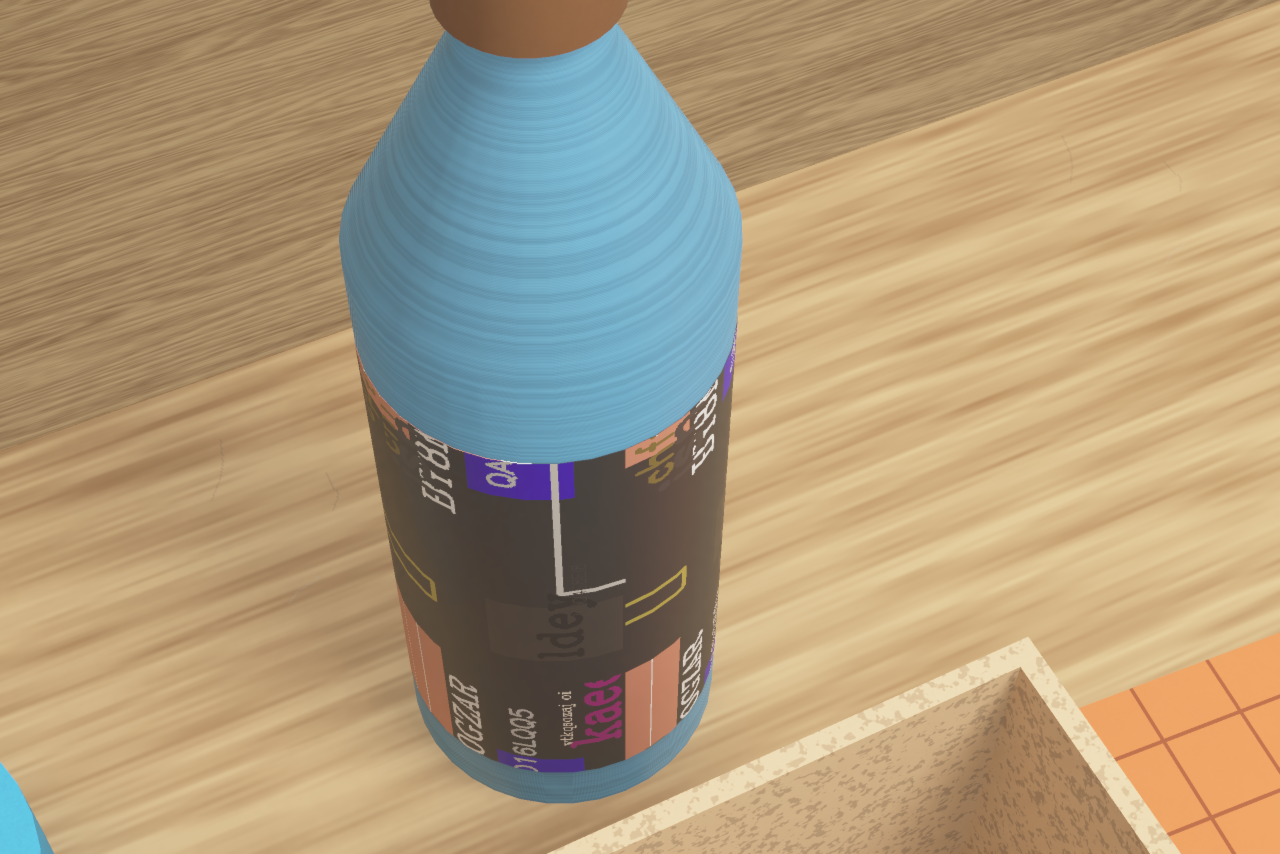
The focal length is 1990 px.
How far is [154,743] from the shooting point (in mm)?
446

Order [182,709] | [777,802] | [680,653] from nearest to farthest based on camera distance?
[777,802] < [680,653] < [182,709]

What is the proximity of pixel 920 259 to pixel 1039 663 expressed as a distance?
8.98 inches

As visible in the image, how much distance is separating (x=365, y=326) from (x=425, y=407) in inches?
0.66

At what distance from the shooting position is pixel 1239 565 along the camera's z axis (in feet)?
1.563

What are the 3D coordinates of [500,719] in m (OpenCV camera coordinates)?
(-0.029, 0.060, 0.411)

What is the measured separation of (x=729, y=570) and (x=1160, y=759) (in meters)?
0.107

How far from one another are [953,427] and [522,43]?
24.2cm

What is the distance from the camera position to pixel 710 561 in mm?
396

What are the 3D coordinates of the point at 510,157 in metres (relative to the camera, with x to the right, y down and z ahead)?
(-0.020, -0.041, 0.301)

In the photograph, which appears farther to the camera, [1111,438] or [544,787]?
[1111,438]

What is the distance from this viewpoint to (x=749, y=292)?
52.6 centimetres

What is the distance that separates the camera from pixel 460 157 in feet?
0.996

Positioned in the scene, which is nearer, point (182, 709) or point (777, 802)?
point (777, 802)

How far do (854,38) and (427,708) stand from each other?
1.483 meters

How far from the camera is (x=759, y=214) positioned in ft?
1.782

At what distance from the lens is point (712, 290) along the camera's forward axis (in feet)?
1.072

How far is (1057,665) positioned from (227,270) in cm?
129.7

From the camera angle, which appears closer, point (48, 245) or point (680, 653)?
point (680, 653)

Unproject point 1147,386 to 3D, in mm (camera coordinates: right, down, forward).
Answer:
(129, -10, 508)

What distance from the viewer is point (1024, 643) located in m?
0.324

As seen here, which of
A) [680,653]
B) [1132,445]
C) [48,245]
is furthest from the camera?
[48,245]

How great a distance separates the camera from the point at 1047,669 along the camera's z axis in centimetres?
32.1
